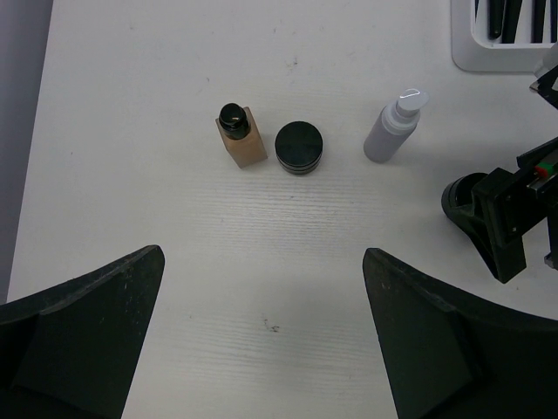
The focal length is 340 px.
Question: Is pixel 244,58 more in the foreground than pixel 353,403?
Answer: nope

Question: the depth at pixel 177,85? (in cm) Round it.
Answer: 37cm

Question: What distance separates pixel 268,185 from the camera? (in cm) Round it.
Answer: 35cm

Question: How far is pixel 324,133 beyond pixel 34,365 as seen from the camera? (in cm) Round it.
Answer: 28cm

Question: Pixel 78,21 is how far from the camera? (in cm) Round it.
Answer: 39cm

